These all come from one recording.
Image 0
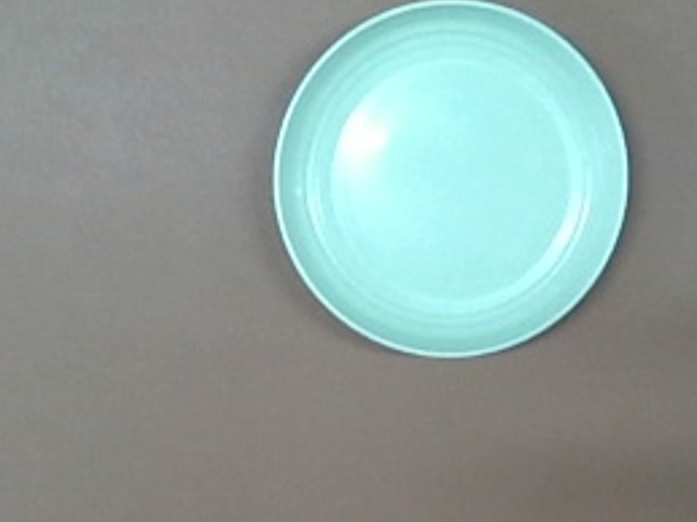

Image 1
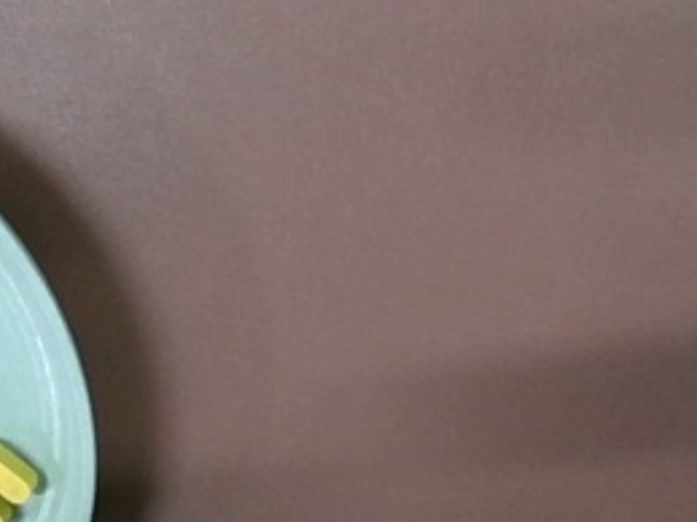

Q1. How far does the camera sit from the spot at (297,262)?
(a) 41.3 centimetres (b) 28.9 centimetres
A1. b

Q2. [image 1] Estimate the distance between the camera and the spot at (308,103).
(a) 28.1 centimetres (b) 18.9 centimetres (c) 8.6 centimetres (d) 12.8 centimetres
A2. a

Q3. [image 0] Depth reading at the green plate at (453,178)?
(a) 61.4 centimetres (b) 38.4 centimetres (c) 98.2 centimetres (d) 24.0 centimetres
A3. a

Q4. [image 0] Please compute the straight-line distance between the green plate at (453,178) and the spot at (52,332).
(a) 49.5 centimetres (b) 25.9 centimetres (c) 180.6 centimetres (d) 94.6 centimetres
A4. b

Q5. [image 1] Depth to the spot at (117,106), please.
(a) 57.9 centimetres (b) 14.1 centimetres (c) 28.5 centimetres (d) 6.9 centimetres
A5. c

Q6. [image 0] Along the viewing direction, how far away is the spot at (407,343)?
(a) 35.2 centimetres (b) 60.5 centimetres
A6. b

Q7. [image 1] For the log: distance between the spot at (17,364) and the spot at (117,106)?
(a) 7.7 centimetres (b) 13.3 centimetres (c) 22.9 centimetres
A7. a

